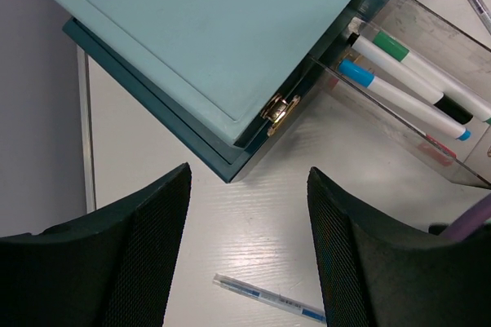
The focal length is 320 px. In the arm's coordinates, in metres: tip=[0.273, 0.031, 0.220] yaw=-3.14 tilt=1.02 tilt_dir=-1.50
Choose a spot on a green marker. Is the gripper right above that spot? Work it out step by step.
Green marker: pixel (453, 88)
Going straight down, the gripper lands at: (278, 175)
Error right in the picture ~ 0.152 m
Error up in the picture ~ 0.072 m
Picture right, in the arm's axes = (cos(yaw), sin(yaw)) = (cos(-3.14), sin(-3.14)) = (-1.000, -0.002)
Picture up, in the arm's axes = (-sin(yaw), cos(yaw)) = (0.002, -1.000)
Move = error right * picture right + error up * picture up = 0.152 * (-1.000, -0.002) + 0.072 * (0.002, -1.000) = (-0.152, -0.072) m
New position = tip + move = (0.273, 0.031) + (-0.152, -0.072) = (0.121, -0.041) m
Distance to move = sqrt((-0.152)**2 + (-0.072)**2) = 0.168 m
Lined up (within 0.02 m)? 0.168 >= 0.02, so no
